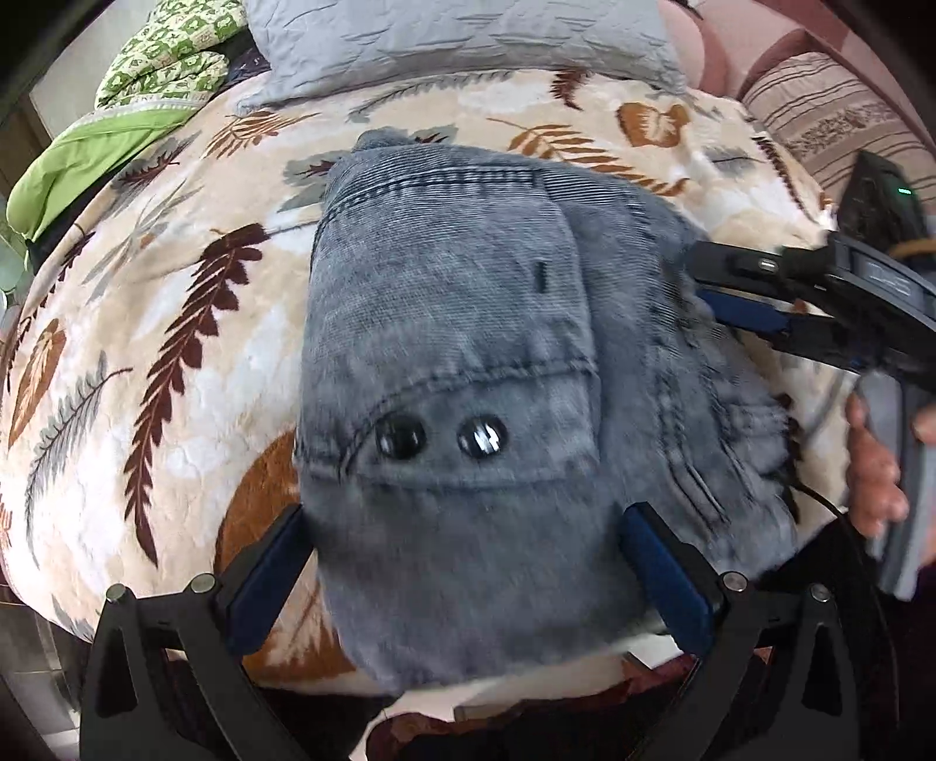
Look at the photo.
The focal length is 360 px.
Planning a pinch grasp on the dark round button located at [482, 437]: how wide is it? [centimeters] Answer in a sentence.
Answer:
To fit around the dark round button located at [482, 437], the fingers should spread 1.5cm.
Would you say the leaf-print blanket located at [174, 342] or the dark round button located at [482, 437] is farther from the camera? Answer in a sentence.
Answer:
Between the leaf-print blanket located at [174, 342] and the dark round button located at [482, 437], the object deeper in the scene is the leaf-print blanket.
